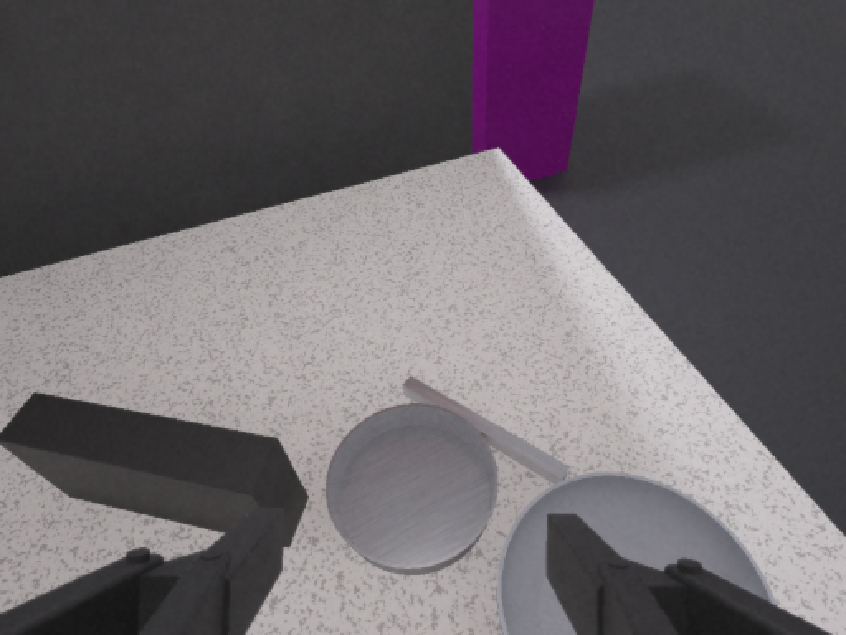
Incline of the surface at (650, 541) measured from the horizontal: 36 deg
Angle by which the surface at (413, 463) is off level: 0 deg
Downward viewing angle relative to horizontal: 48 deg
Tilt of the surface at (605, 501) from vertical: 33 deg
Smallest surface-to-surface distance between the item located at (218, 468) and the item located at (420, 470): 1.8 centimetres
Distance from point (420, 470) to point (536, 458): 8.6 centimetres
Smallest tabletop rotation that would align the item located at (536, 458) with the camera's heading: 50 deg
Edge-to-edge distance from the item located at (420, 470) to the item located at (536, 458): 0.5 centimetres
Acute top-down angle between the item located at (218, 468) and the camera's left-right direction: 13 deg
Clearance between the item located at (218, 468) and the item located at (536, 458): 11.1 centimetres
